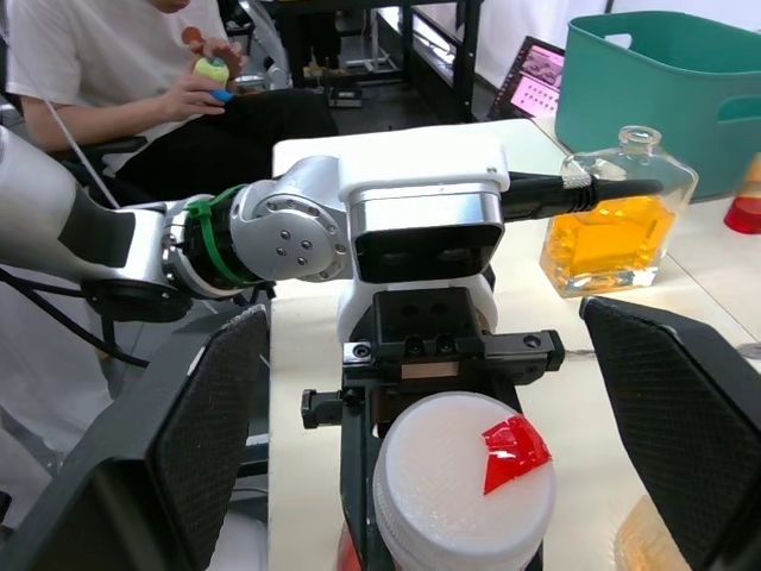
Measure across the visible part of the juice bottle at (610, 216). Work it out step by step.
Physical span ≈ 14.6 cm
Opposite edges: (575, 295), (649, 129)
Apparent span = √((649 - 575)² + (295 - 129)²) = 182 px
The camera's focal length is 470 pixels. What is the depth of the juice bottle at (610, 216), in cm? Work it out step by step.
Distance from the camera = focal length · physical span / apparent span = 470 · 14.6 / 182 = 37.7 cm
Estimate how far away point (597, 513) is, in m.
0.275
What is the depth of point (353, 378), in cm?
14.3
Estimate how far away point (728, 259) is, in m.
0.456
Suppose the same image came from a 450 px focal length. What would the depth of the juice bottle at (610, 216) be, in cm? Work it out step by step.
Distance from the camera = focal length · physical span / apparent span = 450 · 14.6 / 182 = 36.1 cm
